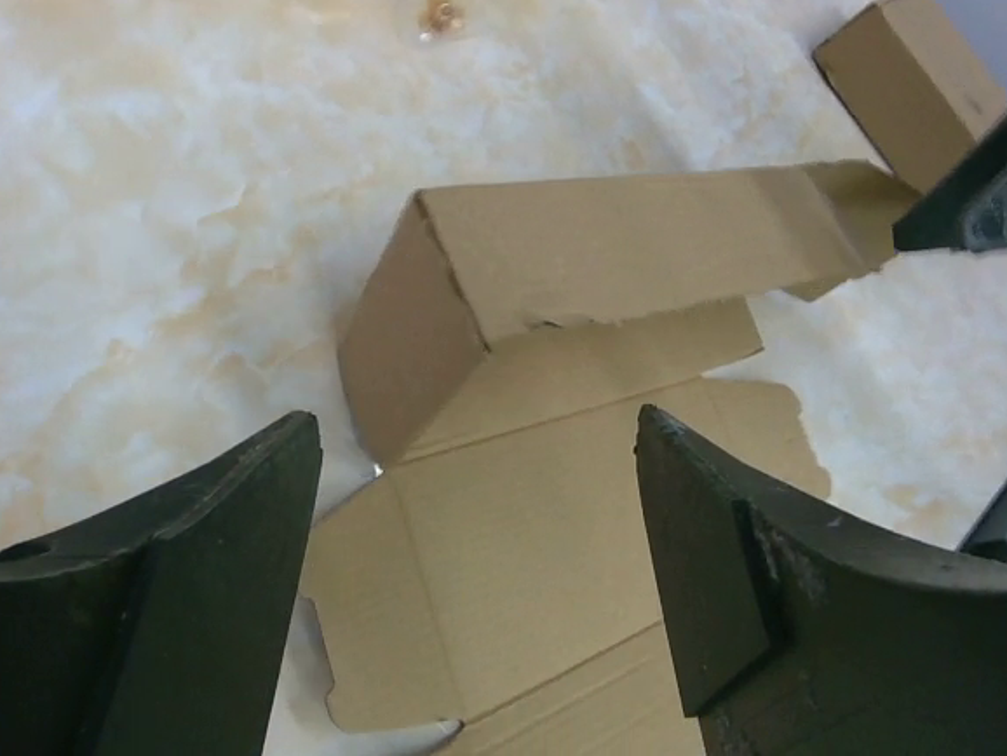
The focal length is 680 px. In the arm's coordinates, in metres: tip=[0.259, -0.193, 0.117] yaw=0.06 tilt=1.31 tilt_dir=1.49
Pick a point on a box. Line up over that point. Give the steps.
Box: at (479, 582)
Where the gripper would land: (339, 502)
Gap right in the picture ≈ 0.056 m
Gap up in the picture ≈ -0.024 m
Picture right, in the arm's axes = (cos(yaw), sin(yaw)) = (cos(0.06), sin(0.06)) = (0.998, 0.060)
Picture up, in the arm's axes = (-sin(yaw), cos(yaw)) = (-0.060, 0.998)
Move = gap right × picture right + gap up × picture up = 0.056 × (0.998, 0.060) + (-0.024) × (-0.060, 0.998) = (0.057, -0.021) m
Target = tip + move = (0.259, -0.193) + (0.057, -0.021) = (0.316, -0.214) m
Length of the move = √(0.057² + (-0.021)²) = 0.061 m
Lined up before moving (within 0.02 m)? 0.061 ≥ 0.02, so no
